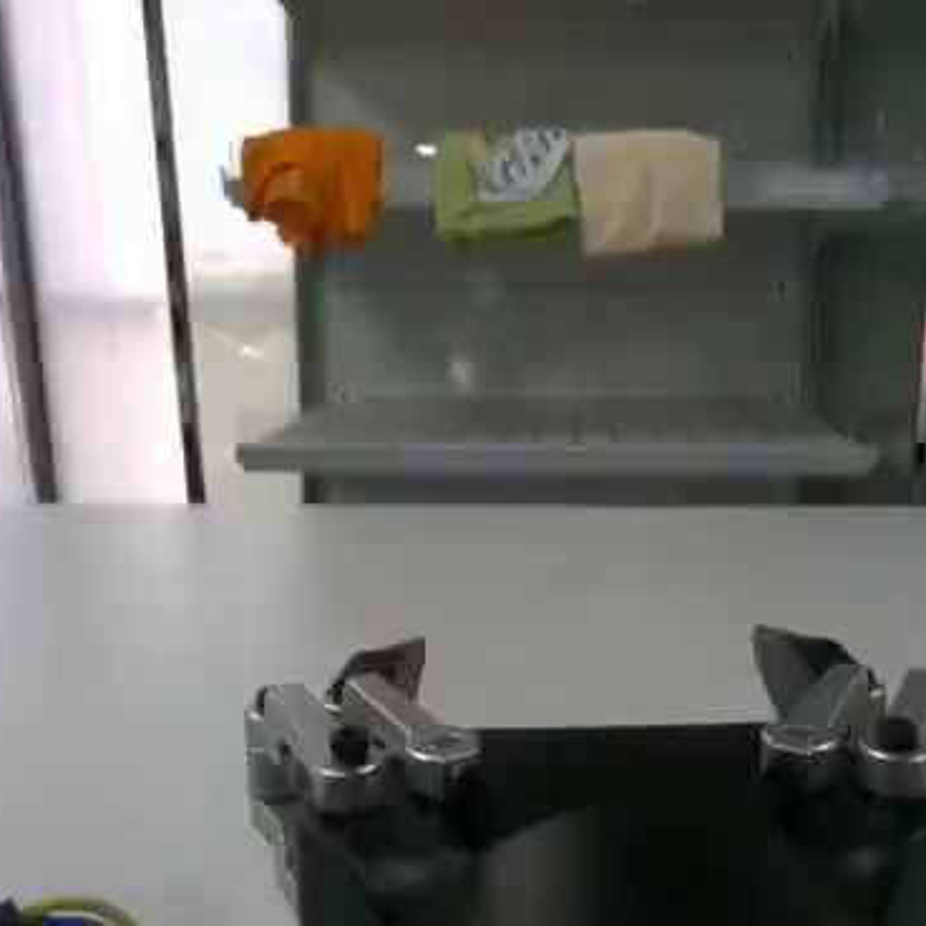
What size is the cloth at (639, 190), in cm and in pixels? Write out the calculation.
Physical size ≈ 18.7 cm
Endpoints: (579, 195), (719, 185)
Size in pixels = sqrt((719 - 579)^2 + (195 - 185)^2) = 140 px
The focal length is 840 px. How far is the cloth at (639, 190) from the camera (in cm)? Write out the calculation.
Distance from the camera = focal length * physical size / size in pixels = 840 * 18.7 / 140 = 112.2 cm
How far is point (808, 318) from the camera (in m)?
1.486
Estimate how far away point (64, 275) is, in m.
1.753
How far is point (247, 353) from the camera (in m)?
1.744
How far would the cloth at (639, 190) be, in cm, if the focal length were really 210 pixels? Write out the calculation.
Distance from the camera = focal length * physical size / size in pixels = 210 * 18.7 / 140 = 28.1 cm
